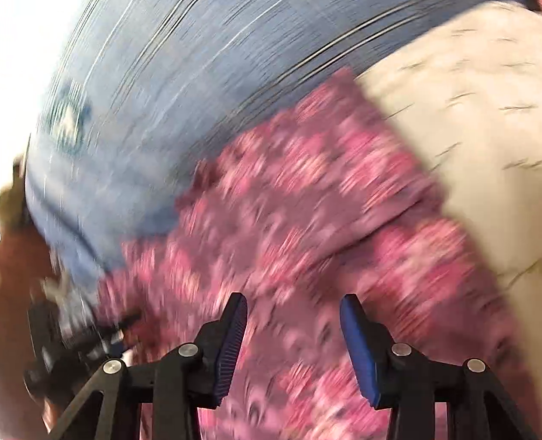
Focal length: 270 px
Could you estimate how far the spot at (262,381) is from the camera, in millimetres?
151 millimetres
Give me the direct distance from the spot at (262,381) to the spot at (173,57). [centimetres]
34.0 centimetres
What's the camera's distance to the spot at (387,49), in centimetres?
20.3 centimetres
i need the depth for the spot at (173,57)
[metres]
0.259 metres
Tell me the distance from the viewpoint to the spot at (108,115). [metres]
0.323 metres
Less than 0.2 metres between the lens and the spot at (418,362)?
yep
